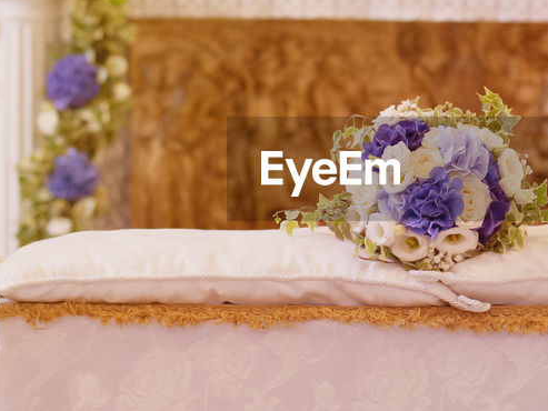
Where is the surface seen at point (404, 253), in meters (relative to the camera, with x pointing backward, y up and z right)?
(-1.86, -0.07, 0.19)

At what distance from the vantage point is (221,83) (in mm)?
4239

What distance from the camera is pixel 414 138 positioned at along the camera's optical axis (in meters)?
1.90

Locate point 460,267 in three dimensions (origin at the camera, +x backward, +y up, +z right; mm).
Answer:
(-1878, -92, 275)

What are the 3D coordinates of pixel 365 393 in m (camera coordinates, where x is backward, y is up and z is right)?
(-1.88, -0.28, 0.13)

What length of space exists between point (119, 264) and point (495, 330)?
564 mm

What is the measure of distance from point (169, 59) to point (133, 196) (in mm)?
457

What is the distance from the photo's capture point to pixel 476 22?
13.5 ft

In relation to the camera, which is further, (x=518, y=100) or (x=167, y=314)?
(x=518, y=100)

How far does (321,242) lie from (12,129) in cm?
206

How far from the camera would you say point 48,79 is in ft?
12.6

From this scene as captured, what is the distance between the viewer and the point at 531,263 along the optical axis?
188 centimetres

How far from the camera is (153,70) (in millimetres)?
4227

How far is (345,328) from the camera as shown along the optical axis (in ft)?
6.21

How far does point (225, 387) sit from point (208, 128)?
2.37 meters

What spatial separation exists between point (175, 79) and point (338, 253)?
2.37 meters

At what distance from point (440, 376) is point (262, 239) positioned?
1.19 ft

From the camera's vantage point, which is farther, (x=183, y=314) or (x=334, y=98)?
(x=334, y=98)

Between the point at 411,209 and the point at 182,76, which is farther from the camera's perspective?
the point at 182,76

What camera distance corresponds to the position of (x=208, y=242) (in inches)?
79.0

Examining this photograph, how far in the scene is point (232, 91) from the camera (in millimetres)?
4239
